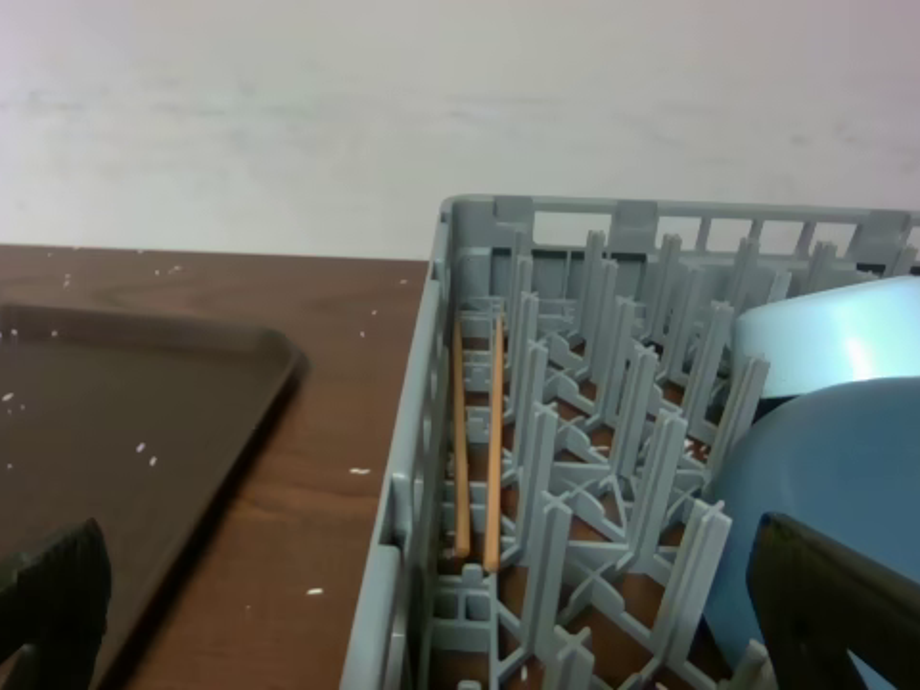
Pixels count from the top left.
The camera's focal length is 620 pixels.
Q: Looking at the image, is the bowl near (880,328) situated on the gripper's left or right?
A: Right.
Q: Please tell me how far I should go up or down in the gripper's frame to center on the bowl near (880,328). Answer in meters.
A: You'd move 0.046 meters down.
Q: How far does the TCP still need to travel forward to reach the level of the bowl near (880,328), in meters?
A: Around 0.202 meters forward.
